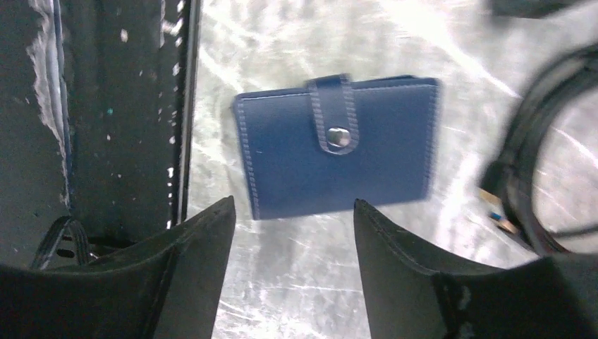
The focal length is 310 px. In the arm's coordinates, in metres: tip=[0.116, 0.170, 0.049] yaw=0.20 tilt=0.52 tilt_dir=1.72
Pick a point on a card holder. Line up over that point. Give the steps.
Card holder: pixel (337, 135)
Where the gripper would land: (293, 187)
Gap right in the image ≈ 0.023 m
Gap up in the image ≈ 0.030 m
Image right, in the arm's axes = (cos(yaw), sin(yaw)) = (cos(0.20), sin(0.20)) = (0.980, 0.199)
Image up, in the arm's axes = (-sin(yaw), cos(yaw)) = (-0.199, 0.980)
Move = gap right * image right + gap up * image up = 0.023 * (0.980, 0.199) + 0.030 * (-0.199, 0.980) = (0.017, 0.034) m
Goal = tip + move = (0.116, 0.170) + (0.017, 0.034) = (0.133, 0.204) m
Length of the move = sqrt(0.017^2 + 0.034^2) = 0.038 m
Lined up already (within 0.02 m)? 0.038 >= 0.02, so no
